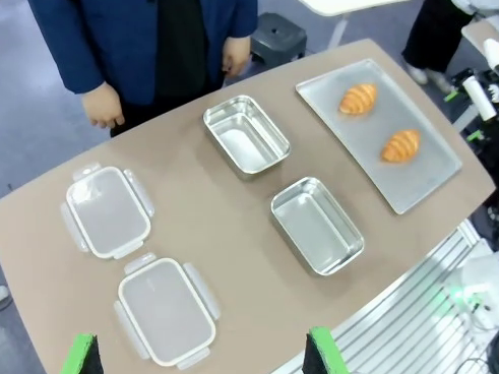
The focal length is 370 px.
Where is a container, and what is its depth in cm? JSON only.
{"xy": [251, 141], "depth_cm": 80.8}
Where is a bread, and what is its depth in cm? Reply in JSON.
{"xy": [358, 101], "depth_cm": 81.9}
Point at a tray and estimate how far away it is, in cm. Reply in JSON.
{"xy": [404, 184], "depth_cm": 78.9}
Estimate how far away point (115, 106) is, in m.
0.805
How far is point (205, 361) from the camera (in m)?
0.651
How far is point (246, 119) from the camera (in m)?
0.819
